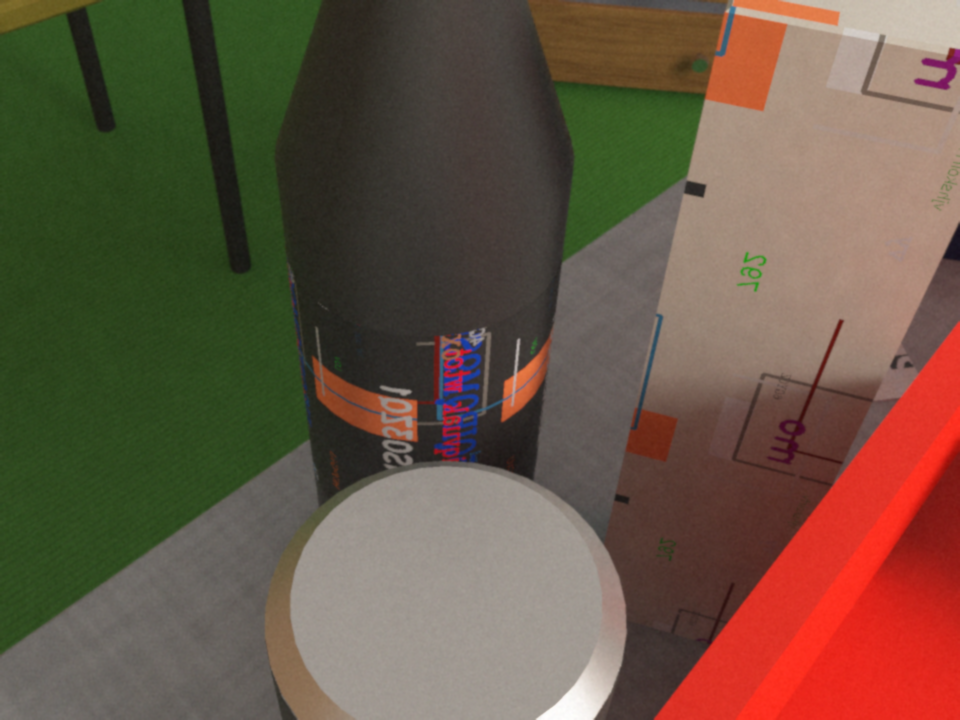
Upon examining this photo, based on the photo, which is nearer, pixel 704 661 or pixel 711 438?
pixel 704 661

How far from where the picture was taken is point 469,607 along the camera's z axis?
15.7 cm

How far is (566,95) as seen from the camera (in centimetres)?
174.1

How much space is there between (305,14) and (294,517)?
5.536 ft

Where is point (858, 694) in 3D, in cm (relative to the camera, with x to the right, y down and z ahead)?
(10.0, 8.9, 29.1)

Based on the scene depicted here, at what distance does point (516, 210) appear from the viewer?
203 mm

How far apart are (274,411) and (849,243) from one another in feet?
3.77

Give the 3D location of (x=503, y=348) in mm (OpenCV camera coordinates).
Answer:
(5, -2, 228)

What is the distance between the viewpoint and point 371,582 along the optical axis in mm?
159

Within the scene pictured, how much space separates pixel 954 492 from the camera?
33.6 centimetres

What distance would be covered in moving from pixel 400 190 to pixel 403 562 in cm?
6.9

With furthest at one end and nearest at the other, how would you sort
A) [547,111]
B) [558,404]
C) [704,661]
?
[558,404]
[547,111]
[704,661]

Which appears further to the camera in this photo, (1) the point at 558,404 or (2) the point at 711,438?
(1) the point at 558,404

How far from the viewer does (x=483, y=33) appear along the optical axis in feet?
0.61

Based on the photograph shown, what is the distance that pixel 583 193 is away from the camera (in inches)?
62.29

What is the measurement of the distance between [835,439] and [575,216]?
1339mm

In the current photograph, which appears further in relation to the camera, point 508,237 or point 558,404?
point 558,404

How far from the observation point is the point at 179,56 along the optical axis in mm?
1772

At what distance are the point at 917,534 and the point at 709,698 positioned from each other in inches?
7.35

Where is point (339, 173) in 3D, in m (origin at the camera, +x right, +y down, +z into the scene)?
(-0.025, -0.034, 0.198)

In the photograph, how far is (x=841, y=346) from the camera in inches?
8.25

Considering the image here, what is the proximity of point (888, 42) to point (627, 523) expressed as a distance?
0.463 ft

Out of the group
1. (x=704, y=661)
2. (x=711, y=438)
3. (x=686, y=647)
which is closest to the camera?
(x=704, y=661)
